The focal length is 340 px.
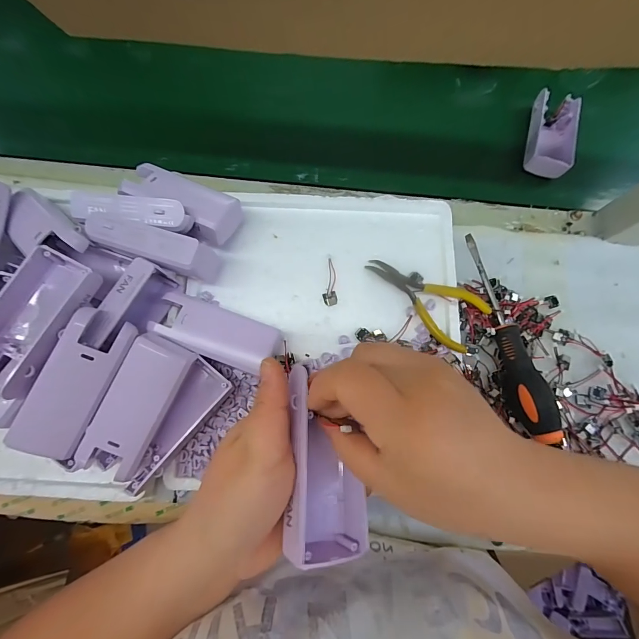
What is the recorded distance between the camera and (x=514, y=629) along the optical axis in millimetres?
174

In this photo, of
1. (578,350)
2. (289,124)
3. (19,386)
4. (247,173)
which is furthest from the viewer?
(289,124)

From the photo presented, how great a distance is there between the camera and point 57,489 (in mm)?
272

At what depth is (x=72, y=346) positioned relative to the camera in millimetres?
241

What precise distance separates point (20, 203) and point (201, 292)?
18.2cm

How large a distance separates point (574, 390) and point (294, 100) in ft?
1.493

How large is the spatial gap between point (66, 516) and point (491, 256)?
471 millimetres

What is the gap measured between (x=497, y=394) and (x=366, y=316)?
14.1 centimetres

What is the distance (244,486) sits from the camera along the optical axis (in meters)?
0.171

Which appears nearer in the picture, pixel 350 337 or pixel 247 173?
pixel 350 337

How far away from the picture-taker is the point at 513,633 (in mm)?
172

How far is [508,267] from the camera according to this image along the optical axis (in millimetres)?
356

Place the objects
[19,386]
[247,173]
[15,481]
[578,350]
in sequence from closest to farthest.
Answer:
[19,386], [15,481], [578,350], [247,173]

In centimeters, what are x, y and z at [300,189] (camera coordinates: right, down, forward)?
(-2.1, -14.4, 37.5)

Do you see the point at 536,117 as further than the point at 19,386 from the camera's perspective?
Yes

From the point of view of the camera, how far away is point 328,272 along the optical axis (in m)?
0.328

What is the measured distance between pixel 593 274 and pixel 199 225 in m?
0.399

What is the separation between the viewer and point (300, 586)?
8.08 inches

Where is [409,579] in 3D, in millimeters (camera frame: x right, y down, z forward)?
(52, 150, 194)

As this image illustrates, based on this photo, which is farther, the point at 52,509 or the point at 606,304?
the point at 606,304

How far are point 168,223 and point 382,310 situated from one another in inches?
8.04

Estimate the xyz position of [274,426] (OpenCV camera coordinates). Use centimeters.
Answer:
(-2.4, 5.8, 18.3)

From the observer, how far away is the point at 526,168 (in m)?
0.393
